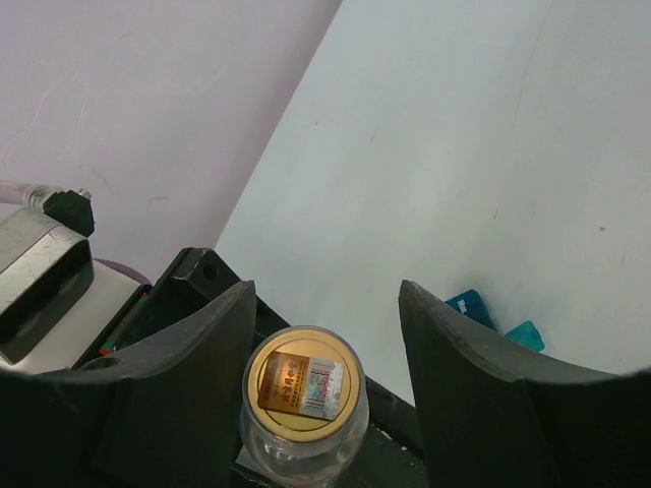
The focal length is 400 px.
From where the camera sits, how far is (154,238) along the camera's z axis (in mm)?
717

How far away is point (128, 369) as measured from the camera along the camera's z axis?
0.237ft

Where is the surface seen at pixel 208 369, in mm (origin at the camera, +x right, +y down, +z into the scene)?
(-28, 28, 91)

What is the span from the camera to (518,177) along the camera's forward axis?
45.9 cm

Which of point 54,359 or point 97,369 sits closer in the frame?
point 97,369

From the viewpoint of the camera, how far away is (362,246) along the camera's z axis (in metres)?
0.557

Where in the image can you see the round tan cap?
[302, 384]

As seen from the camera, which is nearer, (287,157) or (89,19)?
(89,19)

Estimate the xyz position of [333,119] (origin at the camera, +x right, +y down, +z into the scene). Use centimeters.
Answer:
(0.5, -22.3, 69.5)

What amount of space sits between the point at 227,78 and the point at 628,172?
2.117 ft

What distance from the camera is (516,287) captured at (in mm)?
417

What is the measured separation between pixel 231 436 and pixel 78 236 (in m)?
0.093

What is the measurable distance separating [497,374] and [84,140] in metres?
0.702

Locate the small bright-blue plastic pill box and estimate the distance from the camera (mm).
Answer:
(472, 305), 416 mm

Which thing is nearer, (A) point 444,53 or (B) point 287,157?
(A) point 444,53

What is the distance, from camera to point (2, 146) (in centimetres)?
54.1

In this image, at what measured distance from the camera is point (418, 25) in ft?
2.143

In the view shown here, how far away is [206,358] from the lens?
0.090m

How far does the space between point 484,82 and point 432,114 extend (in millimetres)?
78
